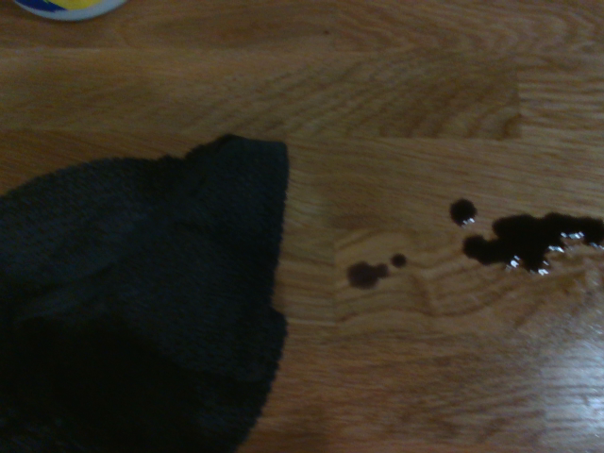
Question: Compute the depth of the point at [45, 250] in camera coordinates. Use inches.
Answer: 11.0

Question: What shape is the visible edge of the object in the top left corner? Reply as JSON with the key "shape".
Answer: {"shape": "curved"}

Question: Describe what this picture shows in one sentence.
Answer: A dark cloth lies on a wooden surface beside a spill of dark liquid, with part of another object at the top left.

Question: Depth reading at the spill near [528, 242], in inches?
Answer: 11.4

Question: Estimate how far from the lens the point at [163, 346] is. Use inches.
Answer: 10.5

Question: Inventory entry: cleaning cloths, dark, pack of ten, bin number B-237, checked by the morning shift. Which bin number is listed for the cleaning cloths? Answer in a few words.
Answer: B-237

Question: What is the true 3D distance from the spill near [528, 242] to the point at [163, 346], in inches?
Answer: 7.3

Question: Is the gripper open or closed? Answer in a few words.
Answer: No gripper is visible

